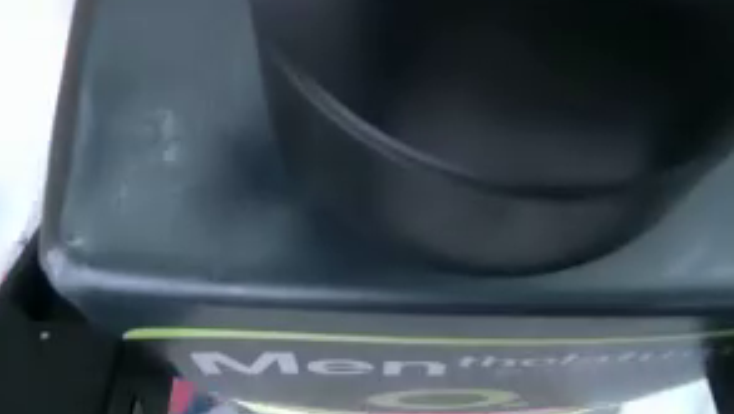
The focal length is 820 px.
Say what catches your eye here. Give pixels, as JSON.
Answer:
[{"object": "dark bottle", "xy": [552, 36]}]

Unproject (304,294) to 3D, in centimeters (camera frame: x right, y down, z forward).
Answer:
(-0.6, 0.7, 7.0)

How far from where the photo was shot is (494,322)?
75 millimetres

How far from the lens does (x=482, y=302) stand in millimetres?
72

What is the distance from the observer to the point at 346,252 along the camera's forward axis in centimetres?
7.0

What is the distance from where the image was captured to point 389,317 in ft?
0.243

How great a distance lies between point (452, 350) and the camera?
85 millimetres

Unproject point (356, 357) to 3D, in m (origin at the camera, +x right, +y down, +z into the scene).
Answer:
(-0.001, 0.016, 0.088)

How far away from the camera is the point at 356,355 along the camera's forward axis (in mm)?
87

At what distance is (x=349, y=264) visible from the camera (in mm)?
70

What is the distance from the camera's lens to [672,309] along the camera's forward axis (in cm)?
7.4
